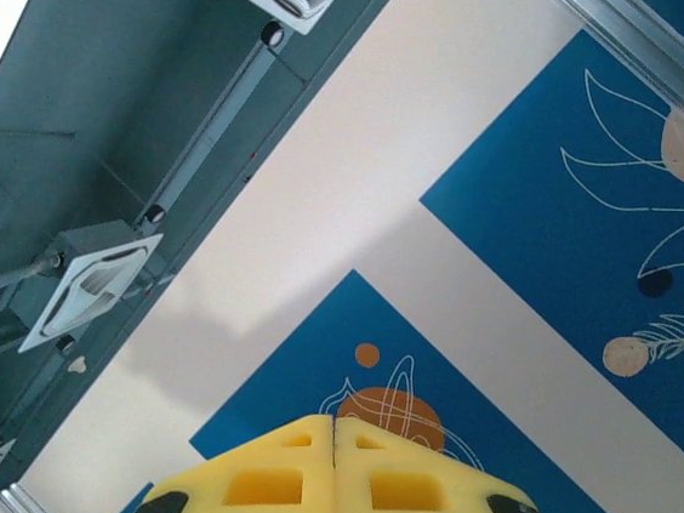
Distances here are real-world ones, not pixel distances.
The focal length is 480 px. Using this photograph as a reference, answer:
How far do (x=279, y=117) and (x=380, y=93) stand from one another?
2940 millimetres

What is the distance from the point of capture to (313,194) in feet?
2.067

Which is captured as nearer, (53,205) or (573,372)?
(573,372)

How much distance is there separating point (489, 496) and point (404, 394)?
612 millimetres

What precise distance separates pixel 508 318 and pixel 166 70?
3340 mm

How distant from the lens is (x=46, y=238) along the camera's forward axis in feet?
11.453

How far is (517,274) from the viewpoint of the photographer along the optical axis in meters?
0.583

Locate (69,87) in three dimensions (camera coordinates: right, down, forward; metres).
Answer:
(-1.613, -0.998, 2.784)

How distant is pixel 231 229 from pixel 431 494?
2.060ft

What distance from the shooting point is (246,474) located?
0.070 m

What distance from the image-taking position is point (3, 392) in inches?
151.68

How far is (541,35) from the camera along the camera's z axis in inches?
20.85

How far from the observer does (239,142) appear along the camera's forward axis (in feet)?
11.416

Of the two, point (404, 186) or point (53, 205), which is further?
point (53, 205)

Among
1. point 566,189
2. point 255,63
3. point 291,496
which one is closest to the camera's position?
point 291,496

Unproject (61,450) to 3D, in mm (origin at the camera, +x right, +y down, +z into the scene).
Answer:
(-516, 357, 845)

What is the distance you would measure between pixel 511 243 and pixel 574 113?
15.8 cm

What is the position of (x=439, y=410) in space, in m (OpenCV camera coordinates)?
(0.132, 0.208, 0.641)

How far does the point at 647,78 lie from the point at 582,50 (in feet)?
0.233

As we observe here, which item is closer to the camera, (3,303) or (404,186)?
(404,186)

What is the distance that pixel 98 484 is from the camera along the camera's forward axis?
2.741ft

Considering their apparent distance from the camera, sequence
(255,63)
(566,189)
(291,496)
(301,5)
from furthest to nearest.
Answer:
(255,63) > (301,5) > (566,189) > (291,496)

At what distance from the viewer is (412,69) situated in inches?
22.43
